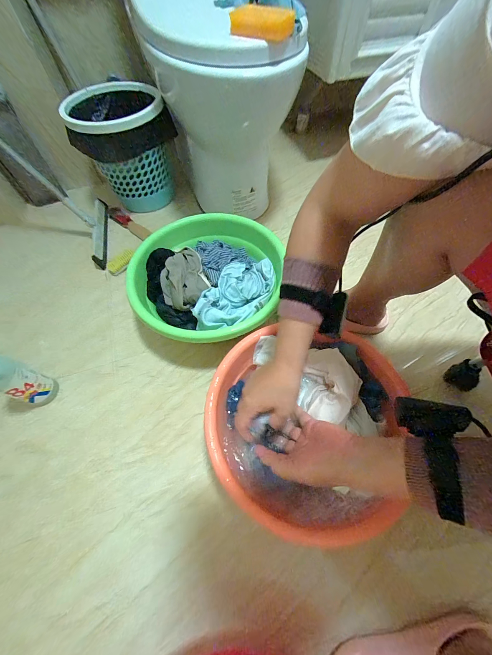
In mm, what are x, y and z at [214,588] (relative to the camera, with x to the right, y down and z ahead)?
(-50, 420, 404)

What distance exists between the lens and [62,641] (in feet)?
1.232

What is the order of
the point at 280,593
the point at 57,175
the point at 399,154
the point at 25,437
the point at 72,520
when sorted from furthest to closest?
1. the point at 57,175
2. the point at 25,437
3. the point at 72,520
4. the point at 280,593
5. the point at 399,154

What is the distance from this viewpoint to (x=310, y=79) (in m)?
0.771

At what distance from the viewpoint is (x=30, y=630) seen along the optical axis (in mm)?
384

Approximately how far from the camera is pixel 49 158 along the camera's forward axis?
83.8 cm

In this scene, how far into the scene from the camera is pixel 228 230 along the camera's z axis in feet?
2.204

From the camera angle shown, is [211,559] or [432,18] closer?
[211,559]

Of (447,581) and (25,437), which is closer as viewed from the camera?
(447,581)

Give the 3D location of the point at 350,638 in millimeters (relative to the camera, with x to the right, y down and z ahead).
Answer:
(153, 456, 369)

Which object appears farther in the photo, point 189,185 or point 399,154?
point 189,185

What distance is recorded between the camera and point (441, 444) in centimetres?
27.4

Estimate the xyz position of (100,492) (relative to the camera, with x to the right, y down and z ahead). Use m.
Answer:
(-0.273, 0.309, 0.472)

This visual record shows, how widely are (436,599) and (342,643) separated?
0.534 ft

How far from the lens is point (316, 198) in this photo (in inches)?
12.07

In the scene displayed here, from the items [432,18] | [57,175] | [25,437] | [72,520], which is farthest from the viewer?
[57,175]

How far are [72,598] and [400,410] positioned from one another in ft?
1.894

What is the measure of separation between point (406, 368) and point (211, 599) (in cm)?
57.3

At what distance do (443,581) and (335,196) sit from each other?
61.1cm

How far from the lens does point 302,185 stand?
0.933 meters

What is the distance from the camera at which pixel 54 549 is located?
431 millimetres

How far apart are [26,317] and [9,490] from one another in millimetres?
397

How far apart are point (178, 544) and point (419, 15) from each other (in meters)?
1.343
